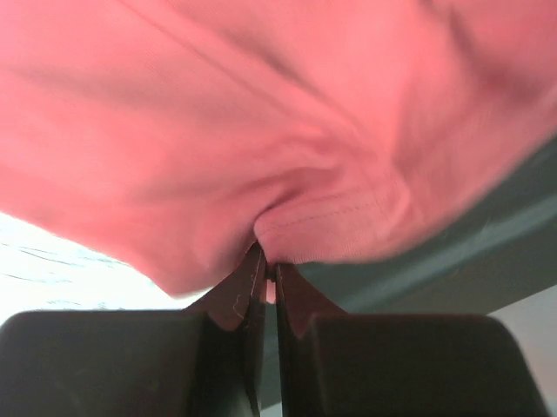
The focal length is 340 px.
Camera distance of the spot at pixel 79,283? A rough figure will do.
7 inches.
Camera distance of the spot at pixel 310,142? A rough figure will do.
5 inches.
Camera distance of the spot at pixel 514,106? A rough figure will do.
5 inches.
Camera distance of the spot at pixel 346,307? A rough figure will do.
8 inches.
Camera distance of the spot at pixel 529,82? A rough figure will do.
5 inches.
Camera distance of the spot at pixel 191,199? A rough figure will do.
6 inches.
